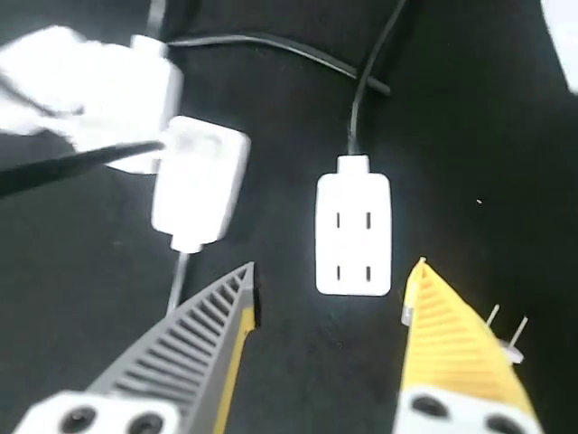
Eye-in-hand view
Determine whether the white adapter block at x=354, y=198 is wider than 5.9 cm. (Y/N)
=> N
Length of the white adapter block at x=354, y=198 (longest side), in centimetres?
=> Best guess, 5.5 cm.
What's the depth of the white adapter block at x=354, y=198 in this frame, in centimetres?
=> 16.1 cm from the camera.
